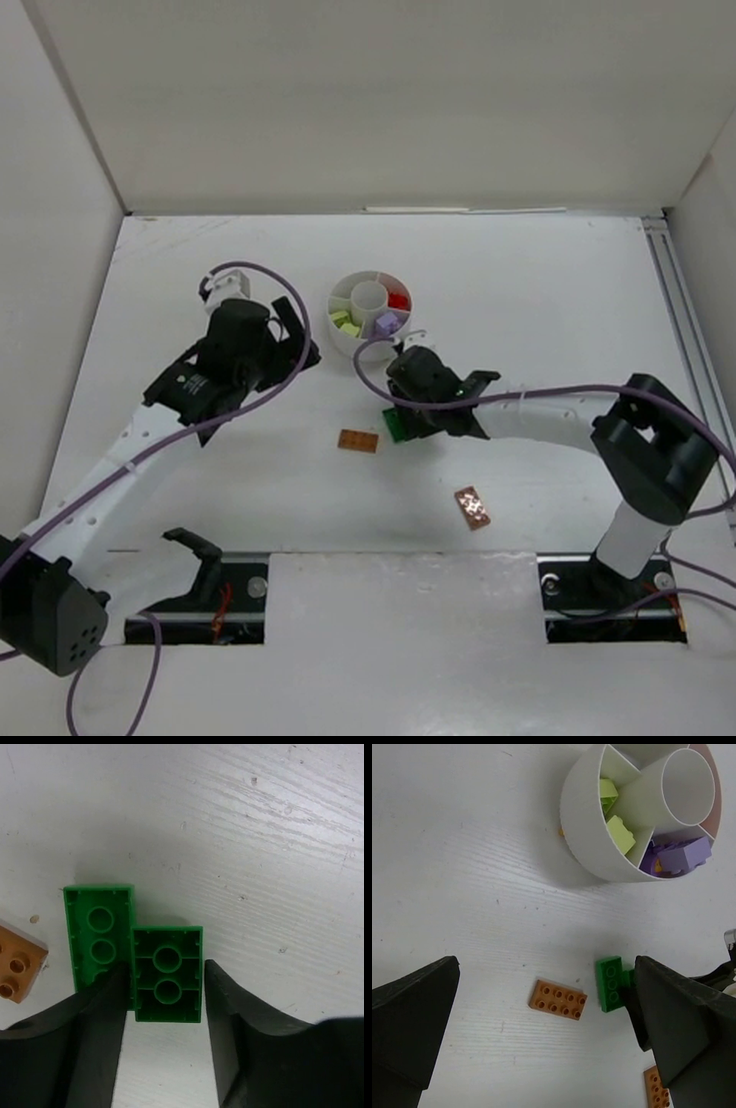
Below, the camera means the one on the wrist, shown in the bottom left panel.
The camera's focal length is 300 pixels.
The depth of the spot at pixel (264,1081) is 5 cm.
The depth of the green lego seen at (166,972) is 13 cm.
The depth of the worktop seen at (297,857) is 14 cm.
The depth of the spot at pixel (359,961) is 15 cm.
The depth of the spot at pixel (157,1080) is 18 cm.
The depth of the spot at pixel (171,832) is 14 cm.
